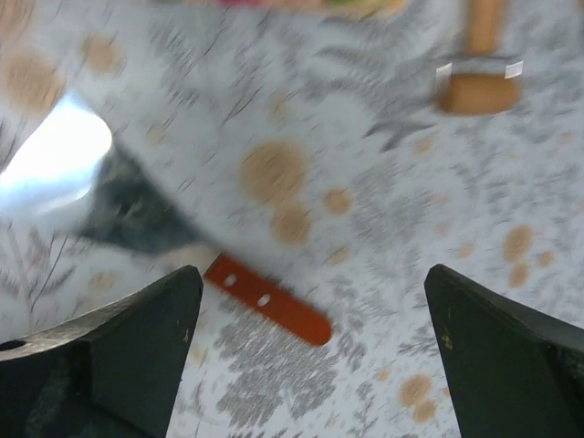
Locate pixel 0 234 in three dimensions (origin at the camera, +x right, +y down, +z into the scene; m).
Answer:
(-0.164, 0.009, 0.230)

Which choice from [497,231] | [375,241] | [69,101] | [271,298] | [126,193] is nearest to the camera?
[69,101]

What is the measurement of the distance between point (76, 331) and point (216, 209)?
18.3 cm

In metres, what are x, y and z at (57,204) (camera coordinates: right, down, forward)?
(-0.135, -0.008, 0.234)

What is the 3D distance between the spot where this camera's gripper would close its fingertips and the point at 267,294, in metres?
0.15

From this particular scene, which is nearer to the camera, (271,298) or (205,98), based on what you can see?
(205,98)

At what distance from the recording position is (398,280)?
340mm

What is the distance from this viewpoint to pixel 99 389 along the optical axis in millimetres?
82

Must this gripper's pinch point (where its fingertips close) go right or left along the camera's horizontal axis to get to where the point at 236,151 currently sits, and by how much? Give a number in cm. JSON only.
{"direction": "left", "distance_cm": 4.3}

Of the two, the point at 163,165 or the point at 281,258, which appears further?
the point at 281,258

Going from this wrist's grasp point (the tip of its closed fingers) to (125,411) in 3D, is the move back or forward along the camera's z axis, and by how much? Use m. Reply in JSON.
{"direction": "back", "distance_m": 0.056}

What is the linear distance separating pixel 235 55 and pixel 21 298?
195mm

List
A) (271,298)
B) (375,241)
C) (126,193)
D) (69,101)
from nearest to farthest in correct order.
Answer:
(69,101) → (126,193) → (271,298) → (375,241)

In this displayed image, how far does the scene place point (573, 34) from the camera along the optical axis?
1.039 feet

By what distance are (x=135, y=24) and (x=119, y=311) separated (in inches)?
7.08

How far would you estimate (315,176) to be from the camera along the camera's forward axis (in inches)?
11.09

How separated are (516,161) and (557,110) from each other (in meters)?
0.06

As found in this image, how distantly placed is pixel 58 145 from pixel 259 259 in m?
0.14

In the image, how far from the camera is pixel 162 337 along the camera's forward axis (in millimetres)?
114

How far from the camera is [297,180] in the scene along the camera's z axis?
278 millimetres

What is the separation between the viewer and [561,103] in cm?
33.7

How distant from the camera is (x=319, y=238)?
300 millimetres

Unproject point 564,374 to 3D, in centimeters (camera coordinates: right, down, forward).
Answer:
(4.6, 2.6, 6.3)

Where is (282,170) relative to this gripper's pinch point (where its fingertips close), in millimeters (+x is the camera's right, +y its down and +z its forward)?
(-14, -53, 123)

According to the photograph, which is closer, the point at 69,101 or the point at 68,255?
the point at 69,101

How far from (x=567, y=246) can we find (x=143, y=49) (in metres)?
0.44

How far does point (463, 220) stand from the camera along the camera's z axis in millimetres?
343
